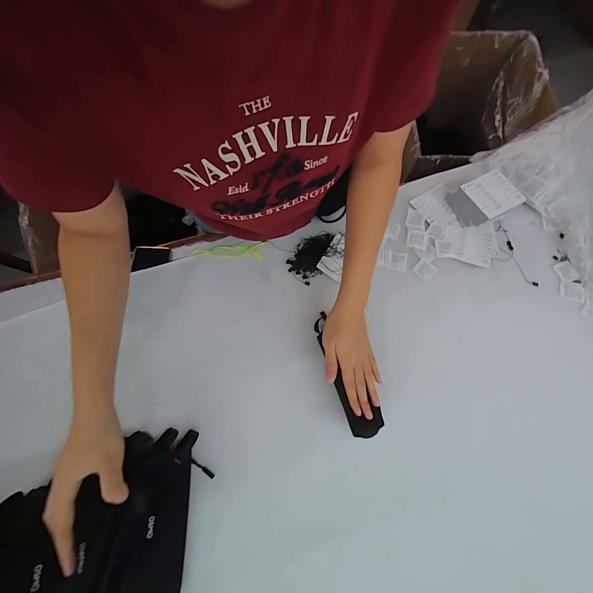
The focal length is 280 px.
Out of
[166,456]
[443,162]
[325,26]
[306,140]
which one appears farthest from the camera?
[443,162]

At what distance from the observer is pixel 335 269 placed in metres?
0.570

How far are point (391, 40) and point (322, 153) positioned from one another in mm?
98

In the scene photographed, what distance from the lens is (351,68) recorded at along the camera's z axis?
0.230 meters

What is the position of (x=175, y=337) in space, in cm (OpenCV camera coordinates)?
(-23.3, 7.9, 54.2)

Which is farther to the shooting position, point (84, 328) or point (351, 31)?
point (84, 328)

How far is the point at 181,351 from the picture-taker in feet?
1.779

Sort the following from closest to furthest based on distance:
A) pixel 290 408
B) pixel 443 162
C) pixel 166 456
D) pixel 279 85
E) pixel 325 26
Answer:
pixel 325 26 < pixel 279 85 < pixel 166 456 < pixel 290 408 < pixel 443 162

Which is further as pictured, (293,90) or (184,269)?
(184,269)

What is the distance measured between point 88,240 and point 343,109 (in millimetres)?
334

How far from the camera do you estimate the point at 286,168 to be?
0.288 metres

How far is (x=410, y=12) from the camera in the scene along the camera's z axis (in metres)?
0.204

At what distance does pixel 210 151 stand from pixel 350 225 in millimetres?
243

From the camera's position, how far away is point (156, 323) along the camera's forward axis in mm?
528

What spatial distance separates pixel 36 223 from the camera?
0.845m

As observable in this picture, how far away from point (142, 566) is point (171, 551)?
0.038 m

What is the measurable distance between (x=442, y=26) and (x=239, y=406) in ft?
1.986

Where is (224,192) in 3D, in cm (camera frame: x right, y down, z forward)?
(-7.3, -10.6, 28.6)

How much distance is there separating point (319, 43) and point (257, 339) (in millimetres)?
506

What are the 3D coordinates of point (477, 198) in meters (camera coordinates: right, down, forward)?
(0.364, -0.199, 0.568)

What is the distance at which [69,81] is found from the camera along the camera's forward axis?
0.178 metres

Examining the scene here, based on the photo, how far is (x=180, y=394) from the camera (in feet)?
1.720
